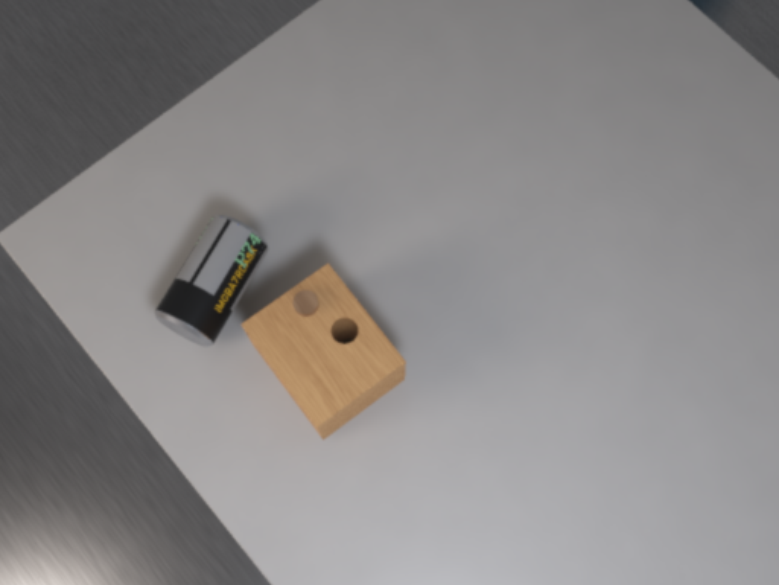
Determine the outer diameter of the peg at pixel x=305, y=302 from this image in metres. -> 0.024
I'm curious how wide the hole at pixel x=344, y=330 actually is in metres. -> 0.026
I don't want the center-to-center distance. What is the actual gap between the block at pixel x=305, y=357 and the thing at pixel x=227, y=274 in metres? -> 0.028
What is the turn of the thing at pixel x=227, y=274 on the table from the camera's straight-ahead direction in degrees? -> 27
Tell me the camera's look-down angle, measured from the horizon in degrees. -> 71
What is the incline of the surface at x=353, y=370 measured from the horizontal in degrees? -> 0
